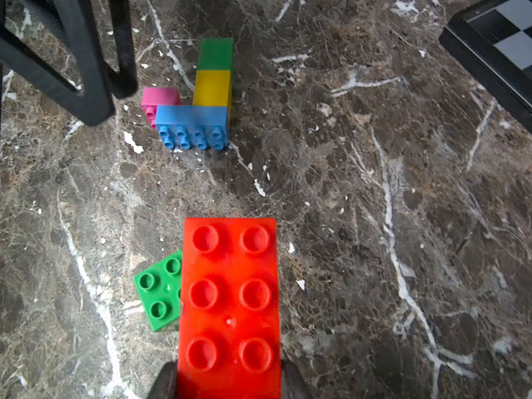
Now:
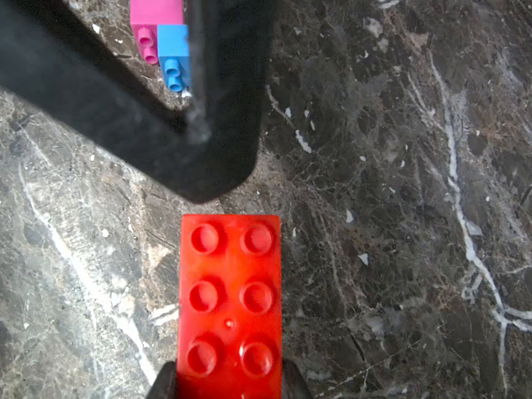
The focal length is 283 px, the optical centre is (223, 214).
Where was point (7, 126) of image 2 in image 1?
[57, 164]
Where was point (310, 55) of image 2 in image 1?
[272, 127]
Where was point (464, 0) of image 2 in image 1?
[403, 91]
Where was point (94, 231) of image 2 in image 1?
[95, 238]
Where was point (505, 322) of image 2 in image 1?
[438, 362]
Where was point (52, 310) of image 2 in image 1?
[55, 292]
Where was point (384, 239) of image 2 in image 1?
[321, 270]
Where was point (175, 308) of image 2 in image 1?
[141, 303]
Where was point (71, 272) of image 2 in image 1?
[74, 266]
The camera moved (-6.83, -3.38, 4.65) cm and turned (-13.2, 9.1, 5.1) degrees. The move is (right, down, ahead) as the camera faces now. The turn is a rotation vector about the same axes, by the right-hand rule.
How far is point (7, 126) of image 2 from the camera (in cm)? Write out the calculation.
Match in image 1: (57, 164)
Lens distortion: small, but non-square pixels can throw off triangulation
Depth by eye ≈ 18.6 cm
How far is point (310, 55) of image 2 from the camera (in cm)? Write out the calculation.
Match in image 1: (272, 127)
Lens distortion: small, but non-square pixels can throw off triangulation
Depth by eye ≈ 20.7 cm
